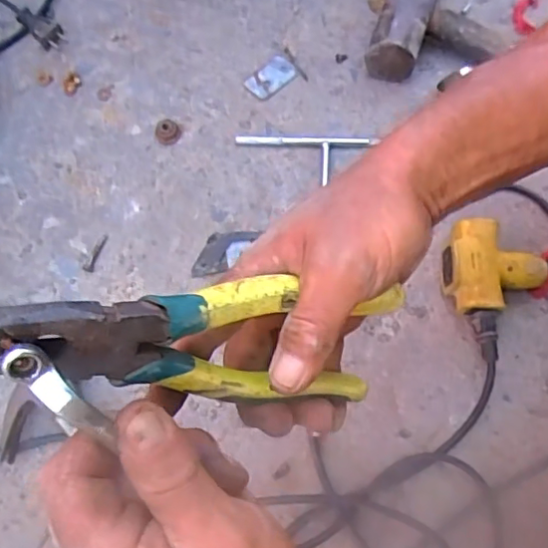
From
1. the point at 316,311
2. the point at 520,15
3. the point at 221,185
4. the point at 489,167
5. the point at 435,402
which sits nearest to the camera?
the point at 316,311

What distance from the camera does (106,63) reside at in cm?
63.4

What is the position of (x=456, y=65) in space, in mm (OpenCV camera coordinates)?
(190, -217, 604)

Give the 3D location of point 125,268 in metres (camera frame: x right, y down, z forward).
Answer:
(-0.143, -0.005, 0.559)

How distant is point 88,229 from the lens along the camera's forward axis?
0.570 metres

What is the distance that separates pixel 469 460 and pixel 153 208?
37.5 centimetres

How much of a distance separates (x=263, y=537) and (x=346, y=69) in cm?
52.7

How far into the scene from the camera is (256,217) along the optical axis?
57.4 cm

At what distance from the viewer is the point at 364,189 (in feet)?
0.849

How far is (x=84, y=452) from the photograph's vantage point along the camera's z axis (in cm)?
21.2

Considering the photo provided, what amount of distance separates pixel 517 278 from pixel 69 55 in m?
0.514

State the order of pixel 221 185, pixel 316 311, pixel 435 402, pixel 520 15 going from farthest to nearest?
1. pixel 520 15
2. pixel 221 185
3. pixel 435 402
4. pixel 316 311

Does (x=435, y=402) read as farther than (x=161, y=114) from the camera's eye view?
No

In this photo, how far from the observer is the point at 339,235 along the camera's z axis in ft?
0.801

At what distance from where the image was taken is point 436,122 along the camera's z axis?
0.908 ft

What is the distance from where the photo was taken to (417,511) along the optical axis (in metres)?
0.491

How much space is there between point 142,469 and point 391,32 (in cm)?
50.7

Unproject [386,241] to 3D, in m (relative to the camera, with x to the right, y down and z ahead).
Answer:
(0.048, -0.014, 0.248)

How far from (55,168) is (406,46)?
37.4 cm

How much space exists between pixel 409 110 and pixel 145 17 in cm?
31.3

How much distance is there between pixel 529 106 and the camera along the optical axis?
285 mm

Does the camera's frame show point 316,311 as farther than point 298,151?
No

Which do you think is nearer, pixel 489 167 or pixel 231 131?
pixel 489 167
